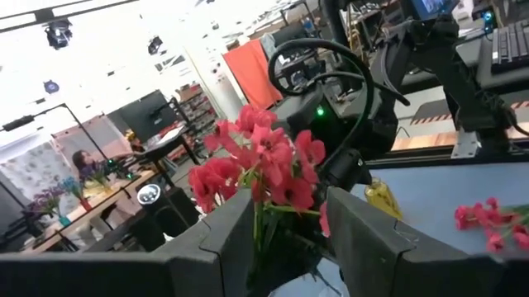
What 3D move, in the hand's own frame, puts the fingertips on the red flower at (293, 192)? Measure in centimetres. 1.1 to the right, 5.0 down and 9.5 forward
